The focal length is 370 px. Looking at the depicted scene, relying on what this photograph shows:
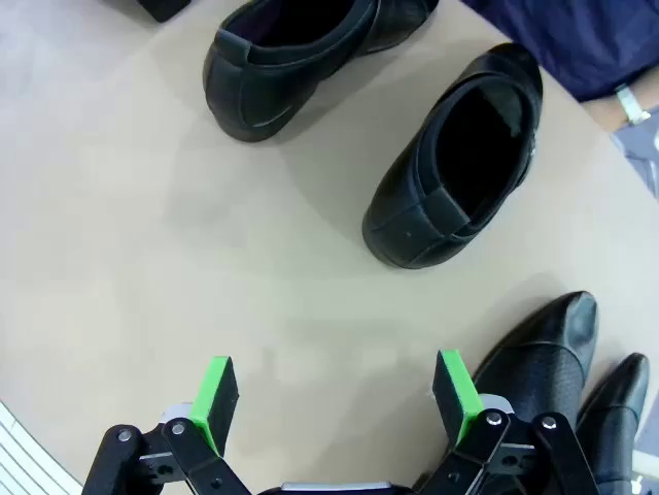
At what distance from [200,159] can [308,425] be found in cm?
21.0

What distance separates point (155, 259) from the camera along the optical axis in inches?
9.82

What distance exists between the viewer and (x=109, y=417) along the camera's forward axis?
0.742ft

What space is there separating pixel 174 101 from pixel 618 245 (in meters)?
0.451

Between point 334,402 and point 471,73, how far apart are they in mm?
268

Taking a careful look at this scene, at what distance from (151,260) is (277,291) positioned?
0.094 m

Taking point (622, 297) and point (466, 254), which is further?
point (622, 297)

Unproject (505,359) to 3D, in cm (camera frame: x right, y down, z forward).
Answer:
(13.3, 7.9, 25.5)

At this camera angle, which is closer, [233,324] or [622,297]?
[233,324]

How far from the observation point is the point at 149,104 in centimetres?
26.5

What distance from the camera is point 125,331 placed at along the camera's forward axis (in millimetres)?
238

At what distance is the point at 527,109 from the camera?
203 mm

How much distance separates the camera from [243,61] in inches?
7.35

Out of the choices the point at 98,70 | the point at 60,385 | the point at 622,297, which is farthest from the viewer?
the point at 622,297

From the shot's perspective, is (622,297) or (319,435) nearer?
(319,435)

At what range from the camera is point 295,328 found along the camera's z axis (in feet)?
0.843

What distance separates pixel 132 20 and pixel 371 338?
14.19 inches

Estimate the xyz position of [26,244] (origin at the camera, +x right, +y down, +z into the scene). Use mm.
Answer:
(-246, -8, 233)

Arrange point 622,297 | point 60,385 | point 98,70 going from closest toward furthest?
point 60,385 → point 98,70 → point 622,297

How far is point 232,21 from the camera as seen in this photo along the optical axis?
0.188 metres

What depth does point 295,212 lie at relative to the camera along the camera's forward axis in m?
0.269

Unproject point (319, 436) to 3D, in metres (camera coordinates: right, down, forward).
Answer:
(-0.007, 0.130, 0.247)

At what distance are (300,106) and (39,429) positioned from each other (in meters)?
0.335
